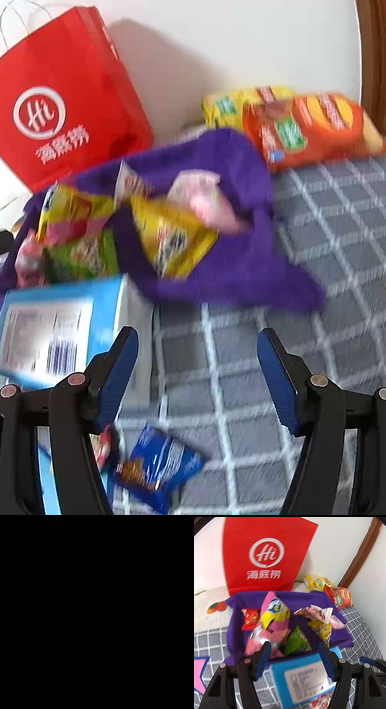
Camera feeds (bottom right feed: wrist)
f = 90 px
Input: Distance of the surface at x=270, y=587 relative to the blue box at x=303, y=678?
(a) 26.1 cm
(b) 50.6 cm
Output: a
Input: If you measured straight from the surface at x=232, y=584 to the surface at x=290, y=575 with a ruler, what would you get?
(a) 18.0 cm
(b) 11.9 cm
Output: a
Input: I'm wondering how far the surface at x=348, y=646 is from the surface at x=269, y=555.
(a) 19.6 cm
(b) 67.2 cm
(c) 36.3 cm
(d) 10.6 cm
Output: c
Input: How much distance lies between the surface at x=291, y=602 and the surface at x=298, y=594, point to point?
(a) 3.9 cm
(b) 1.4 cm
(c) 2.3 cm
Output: a
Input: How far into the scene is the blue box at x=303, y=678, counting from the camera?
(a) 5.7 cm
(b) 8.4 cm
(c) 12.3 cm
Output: c
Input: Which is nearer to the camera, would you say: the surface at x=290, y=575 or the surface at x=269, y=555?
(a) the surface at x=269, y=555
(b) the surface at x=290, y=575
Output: a
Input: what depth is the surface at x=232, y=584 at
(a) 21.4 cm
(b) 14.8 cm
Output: a
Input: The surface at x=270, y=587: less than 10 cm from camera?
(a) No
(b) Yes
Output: a
